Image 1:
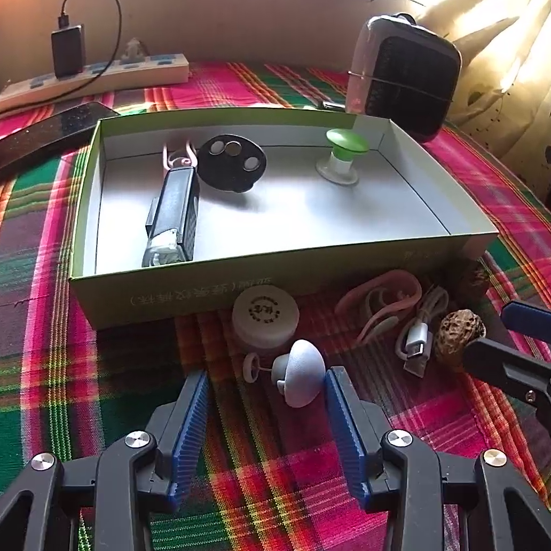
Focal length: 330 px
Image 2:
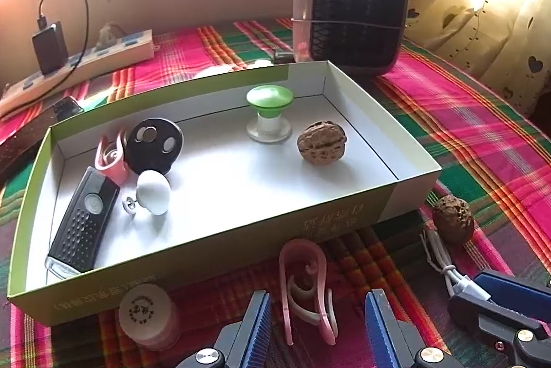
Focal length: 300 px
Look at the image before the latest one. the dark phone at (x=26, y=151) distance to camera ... 194 mm
